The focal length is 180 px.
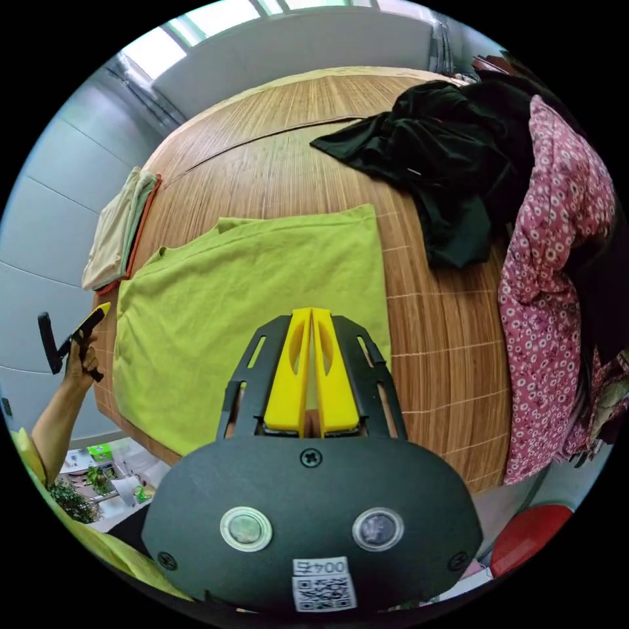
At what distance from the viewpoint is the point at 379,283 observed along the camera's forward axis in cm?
18.2

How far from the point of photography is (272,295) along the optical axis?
0.684ft

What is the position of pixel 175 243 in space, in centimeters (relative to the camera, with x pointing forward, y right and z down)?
(27.1, -27.3, -14.7)

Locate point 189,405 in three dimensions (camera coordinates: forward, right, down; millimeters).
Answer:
(216, -190, 127)

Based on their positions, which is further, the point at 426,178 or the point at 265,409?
the point at 426,178

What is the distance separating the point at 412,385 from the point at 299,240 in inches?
8.18

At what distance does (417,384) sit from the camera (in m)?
0.17

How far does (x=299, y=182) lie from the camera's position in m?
0.23

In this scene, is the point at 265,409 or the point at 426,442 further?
the point at 426,442

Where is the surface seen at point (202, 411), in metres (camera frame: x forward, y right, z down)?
(0.210, -0.161, 0.129)

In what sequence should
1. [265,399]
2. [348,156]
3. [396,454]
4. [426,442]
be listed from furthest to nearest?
[348,156] > [426,442] > [265,399] > [396,454]

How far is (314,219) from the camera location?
0.21m

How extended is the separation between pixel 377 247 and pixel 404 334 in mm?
99

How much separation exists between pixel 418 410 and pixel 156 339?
40.7 cm

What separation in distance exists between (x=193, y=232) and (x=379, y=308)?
0.33 m

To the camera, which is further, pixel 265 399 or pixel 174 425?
pixel 174 425

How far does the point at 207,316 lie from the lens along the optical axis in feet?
0.74

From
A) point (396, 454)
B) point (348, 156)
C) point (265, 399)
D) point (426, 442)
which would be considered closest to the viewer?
point (396, 454)

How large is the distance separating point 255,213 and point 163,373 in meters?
0.30

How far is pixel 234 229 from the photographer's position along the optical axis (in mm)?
234

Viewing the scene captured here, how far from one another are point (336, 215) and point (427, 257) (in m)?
0.12

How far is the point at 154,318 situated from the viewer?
10.10 inches

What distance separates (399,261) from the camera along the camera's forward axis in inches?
7.39
